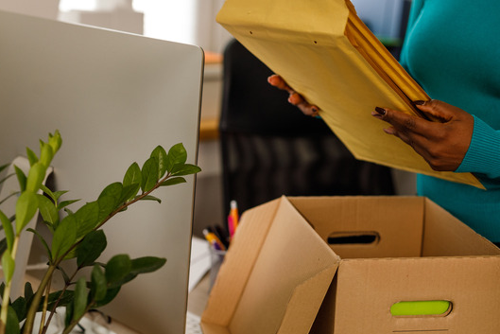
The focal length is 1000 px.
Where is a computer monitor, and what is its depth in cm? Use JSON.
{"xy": [102, 137], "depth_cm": 149.3}
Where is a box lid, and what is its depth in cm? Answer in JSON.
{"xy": [266, 301], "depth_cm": 150.4}
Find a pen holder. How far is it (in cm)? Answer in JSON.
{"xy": [215, 264], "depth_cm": 183.6}
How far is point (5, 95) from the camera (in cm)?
160.4
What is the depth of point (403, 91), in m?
1.402
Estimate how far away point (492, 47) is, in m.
1.648
